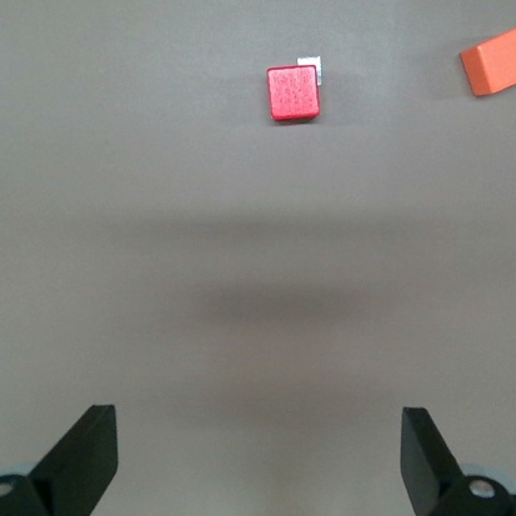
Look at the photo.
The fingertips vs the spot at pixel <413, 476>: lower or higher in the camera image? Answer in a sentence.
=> The fingertips are higher in the camera image.
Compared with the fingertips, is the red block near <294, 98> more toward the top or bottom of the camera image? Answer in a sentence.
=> The red block near <294, 98> is nearer the top of the camera image than the fingertips.
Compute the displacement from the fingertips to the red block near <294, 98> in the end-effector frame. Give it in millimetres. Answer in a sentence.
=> To land the fingertips on the red block near <294, 98>, translate the gripper 13 millimeters to the right, 170 millimeters up and 334 millimeters forward.
